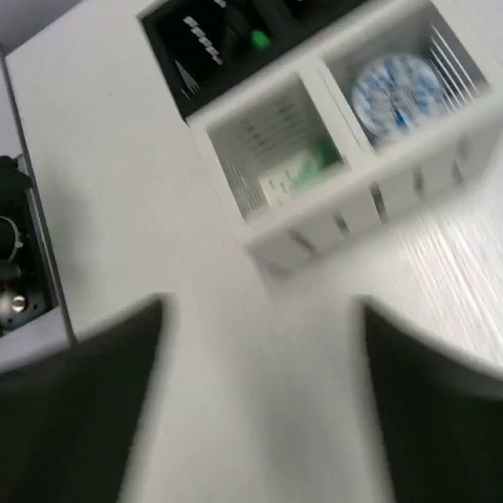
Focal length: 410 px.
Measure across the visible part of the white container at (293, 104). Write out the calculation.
Real size ≈ 18.1 cm
Edge pixels: (220, 193), (490, 55)
Size in the image = √((490 - 220)² + (193 - 55)²) = 303 px
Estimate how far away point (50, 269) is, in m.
0.478
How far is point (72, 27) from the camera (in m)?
0.531
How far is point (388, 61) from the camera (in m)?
0.288
